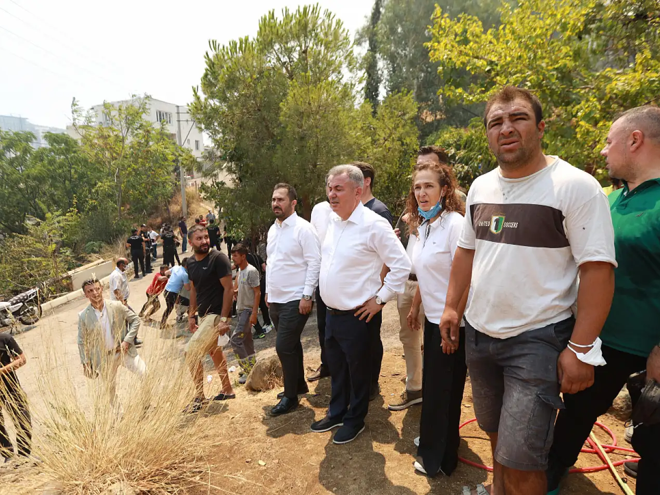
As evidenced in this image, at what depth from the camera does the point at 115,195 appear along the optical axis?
82.2 ft

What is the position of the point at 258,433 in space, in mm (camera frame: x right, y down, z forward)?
(-555, 1444, 3303)

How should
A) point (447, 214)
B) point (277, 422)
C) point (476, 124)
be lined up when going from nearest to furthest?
point (447, 214) < point (277, 422) < point (476, 124)

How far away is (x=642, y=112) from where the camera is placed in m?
1.95

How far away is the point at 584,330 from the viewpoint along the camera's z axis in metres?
1.64

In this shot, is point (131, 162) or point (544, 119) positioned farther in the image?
point (131, 162)

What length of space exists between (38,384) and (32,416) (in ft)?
0.71

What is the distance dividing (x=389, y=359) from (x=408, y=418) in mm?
1400

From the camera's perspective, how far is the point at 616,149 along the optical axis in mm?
2016

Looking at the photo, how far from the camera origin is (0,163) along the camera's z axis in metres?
24.9

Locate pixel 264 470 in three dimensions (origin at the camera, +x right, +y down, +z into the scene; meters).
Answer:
(-0.43, 1.47, 2.81)

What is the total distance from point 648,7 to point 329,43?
23.7 ft

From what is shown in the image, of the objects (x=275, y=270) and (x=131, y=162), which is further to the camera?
(x=131, y=162)

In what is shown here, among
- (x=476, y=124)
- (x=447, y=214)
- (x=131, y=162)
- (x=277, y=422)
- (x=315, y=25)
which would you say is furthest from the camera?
(x=131, y=162)

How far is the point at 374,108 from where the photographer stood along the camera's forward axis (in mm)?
25439

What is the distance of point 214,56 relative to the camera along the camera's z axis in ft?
34.2

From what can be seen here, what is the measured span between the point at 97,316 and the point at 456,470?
3.51 meters

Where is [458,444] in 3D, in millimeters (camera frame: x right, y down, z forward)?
(786, 1209, 2645)

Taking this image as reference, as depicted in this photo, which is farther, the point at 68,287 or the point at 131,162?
the point at 131,162

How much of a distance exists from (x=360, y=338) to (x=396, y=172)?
31.1ft

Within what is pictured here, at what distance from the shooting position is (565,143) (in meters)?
4.46

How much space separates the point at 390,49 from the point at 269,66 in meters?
17.1

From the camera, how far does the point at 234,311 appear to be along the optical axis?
8.03 meters
